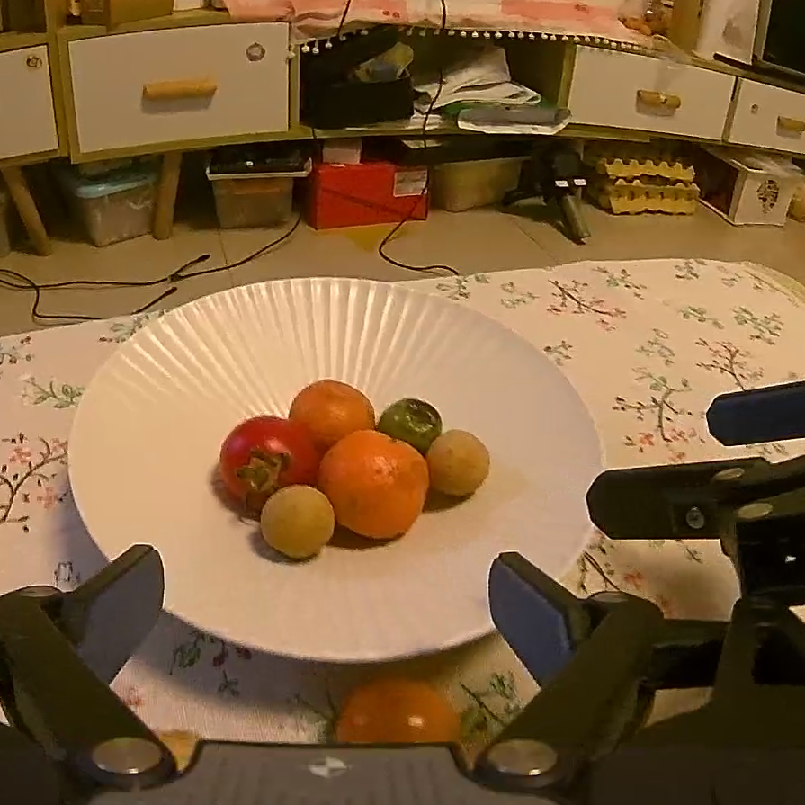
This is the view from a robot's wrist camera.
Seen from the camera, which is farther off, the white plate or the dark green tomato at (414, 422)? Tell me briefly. The white plate is deeper.
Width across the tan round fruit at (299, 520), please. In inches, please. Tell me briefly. Looks like 1.0 inches.
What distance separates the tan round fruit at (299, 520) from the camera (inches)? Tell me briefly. It's roughly 9.1 inches from the lens.
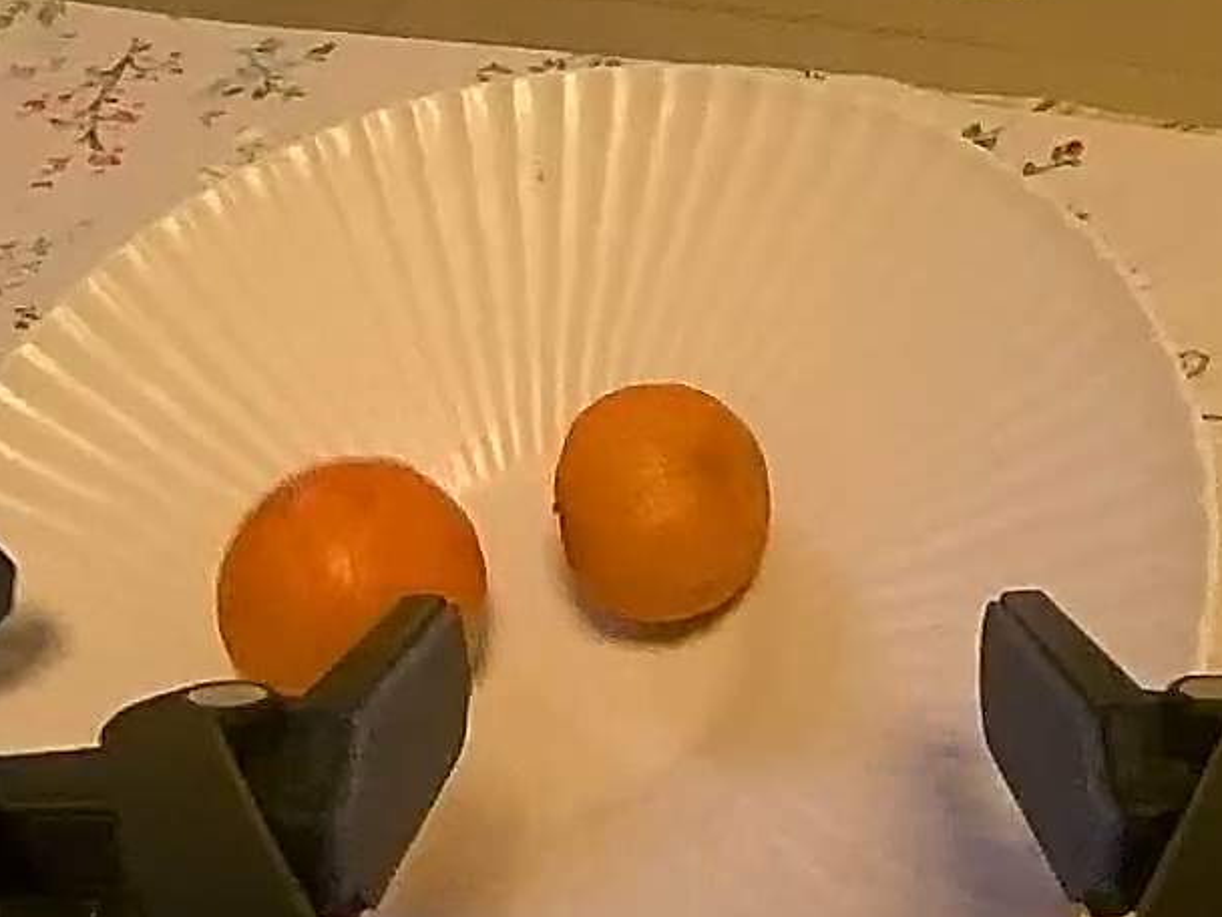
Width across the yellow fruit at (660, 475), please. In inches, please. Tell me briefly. Looks like 1.3 inches.
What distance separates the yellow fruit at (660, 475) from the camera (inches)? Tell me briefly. It's roughly 8.9 inches from the lens.
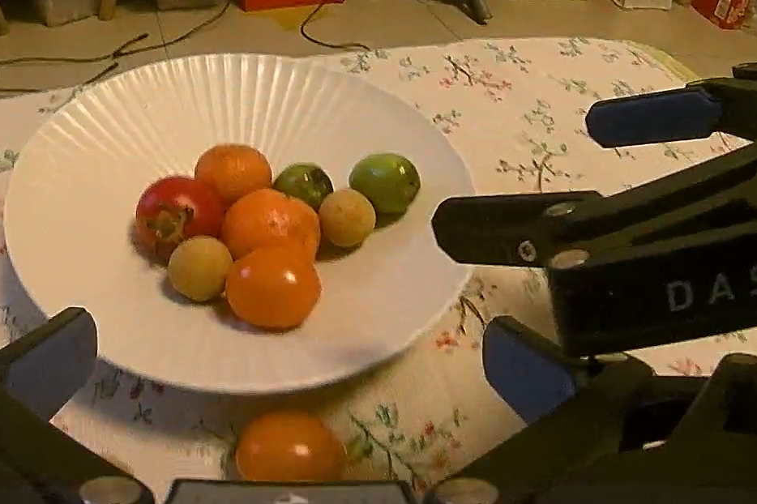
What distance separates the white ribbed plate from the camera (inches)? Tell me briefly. It's roughly 12.2 inches from the lens.
